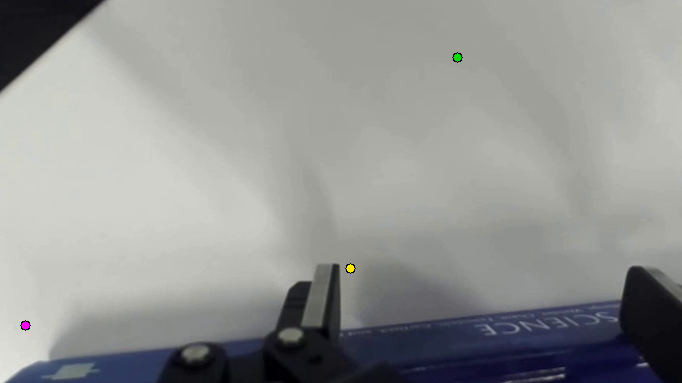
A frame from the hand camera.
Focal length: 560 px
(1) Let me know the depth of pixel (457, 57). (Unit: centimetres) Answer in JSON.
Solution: {"value_cm": 19.8}
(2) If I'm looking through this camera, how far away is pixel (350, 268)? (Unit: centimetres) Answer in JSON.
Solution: {"value_cm": 19.0}
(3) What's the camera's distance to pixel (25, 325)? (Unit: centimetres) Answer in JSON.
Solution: {"value_cm": 17.5}
